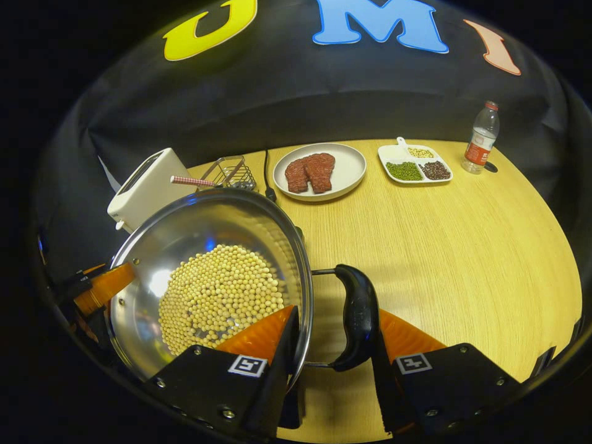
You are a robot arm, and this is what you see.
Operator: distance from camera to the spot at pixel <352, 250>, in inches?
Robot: The depth is 12 in.
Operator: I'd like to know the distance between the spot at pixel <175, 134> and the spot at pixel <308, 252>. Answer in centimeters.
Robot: approx 60 cm
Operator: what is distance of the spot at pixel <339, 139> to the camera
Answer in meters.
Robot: 0.52 m, roughly.
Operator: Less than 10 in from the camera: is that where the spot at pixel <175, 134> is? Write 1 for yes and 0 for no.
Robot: 0
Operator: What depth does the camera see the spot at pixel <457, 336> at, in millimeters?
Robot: Depth: 157 mm.
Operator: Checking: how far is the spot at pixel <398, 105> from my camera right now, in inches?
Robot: It's roughly 15 in from the lens.
